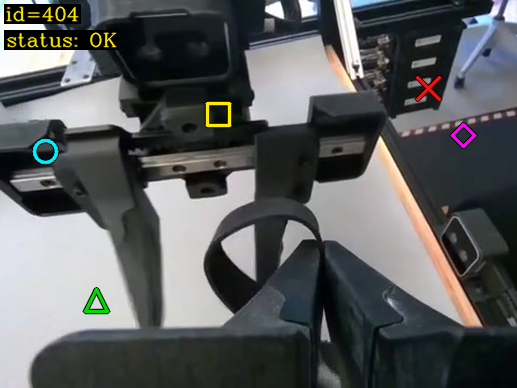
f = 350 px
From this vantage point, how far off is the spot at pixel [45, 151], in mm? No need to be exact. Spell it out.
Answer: one hundred fifty-six millimetres
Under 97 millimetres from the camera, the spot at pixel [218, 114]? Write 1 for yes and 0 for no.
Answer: 0
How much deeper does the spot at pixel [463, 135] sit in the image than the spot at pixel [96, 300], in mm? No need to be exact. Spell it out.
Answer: one thousand one hundred forty-seven millimetres
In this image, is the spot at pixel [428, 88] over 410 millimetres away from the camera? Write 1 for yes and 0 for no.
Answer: 1
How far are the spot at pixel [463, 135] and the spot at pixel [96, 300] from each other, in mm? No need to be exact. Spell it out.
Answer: one thousand six hundred nineteen millimetres
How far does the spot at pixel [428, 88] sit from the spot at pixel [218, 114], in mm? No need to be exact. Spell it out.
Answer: six hundred eighteen millimetres
